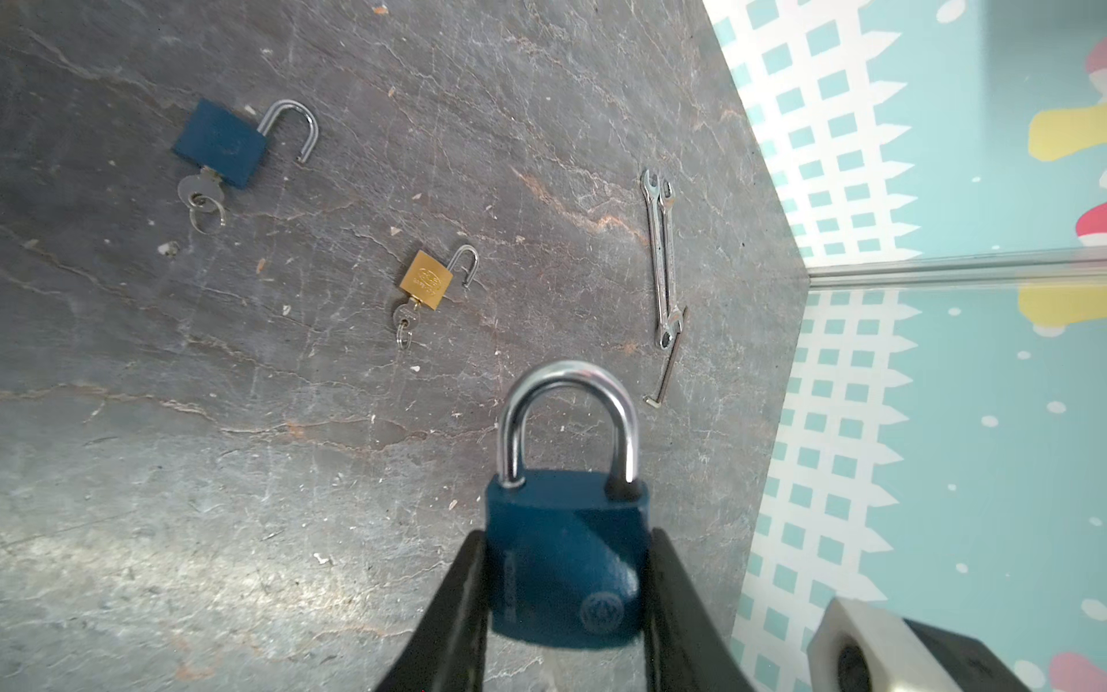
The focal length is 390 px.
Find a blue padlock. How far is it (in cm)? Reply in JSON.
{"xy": [567, 520], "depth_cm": 8.4}
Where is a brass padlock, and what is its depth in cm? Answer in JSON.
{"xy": [428, 277], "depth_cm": 22.7}
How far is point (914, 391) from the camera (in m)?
0.601
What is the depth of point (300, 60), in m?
0.190
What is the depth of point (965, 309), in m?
0.609
